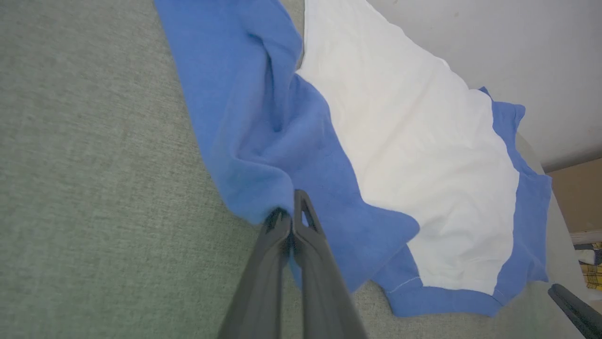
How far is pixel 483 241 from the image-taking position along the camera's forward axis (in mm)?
203

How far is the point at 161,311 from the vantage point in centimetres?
10.2

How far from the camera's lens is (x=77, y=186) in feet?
0.34

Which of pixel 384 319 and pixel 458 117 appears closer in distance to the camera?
pixel 384 319

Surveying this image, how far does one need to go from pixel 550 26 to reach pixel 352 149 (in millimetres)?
639

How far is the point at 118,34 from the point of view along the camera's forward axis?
13.6 cm

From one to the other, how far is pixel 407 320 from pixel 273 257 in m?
0.16

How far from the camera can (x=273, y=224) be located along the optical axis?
0.09 m

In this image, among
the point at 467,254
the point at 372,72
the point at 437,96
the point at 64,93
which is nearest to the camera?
the point at 64,93

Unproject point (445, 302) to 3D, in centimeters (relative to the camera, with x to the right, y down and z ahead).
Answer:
(11.6, 10.9, 17.8)

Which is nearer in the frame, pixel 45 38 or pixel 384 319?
pixel 45 38

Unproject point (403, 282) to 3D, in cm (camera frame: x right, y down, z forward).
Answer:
(7.3, 8.2, 15.9)

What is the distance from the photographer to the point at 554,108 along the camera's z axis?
0.65 m

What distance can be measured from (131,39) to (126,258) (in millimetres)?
128

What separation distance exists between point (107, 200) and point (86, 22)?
0.358 feet

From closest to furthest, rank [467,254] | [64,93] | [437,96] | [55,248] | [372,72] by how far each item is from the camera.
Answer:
[55,248]
[64,93]
[467,254]
[372,72]
[437,96]

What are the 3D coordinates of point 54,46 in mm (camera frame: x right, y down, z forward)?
(-133, -64, 117)

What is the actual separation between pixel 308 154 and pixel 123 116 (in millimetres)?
104

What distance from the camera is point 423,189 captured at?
194 millimetres

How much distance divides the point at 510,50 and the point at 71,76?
0.77m

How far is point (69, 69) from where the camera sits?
11.7 cm

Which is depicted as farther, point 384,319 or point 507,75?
point 507,75

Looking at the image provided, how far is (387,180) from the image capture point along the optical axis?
181 millimetres
